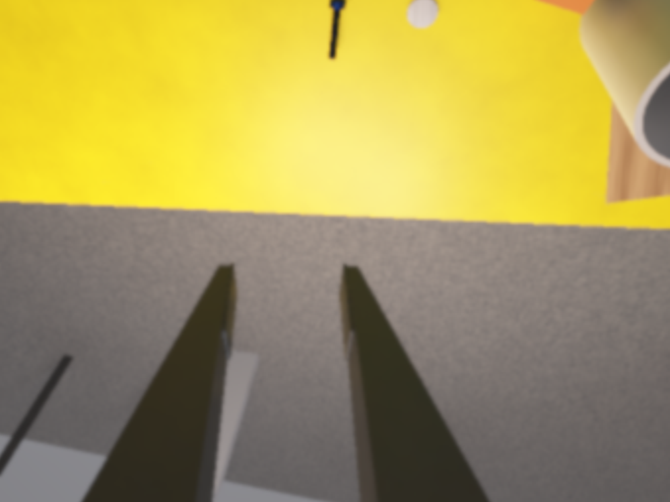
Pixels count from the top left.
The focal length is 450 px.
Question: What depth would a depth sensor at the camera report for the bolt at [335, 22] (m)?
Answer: 0.29

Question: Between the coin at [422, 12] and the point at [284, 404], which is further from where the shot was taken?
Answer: point at [284, 404]

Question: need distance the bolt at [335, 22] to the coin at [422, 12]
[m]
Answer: 0.06

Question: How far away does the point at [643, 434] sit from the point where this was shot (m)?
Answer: 2.27

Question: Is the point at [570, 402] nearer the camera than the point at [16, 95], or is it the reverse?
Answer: point at [16, 95]

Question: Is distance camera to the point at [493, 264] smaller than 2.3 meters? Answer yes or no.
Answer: Yes

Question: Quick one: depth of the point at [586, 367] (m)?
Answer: 1.96

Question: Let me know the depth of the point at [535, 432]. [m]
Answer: 2.43

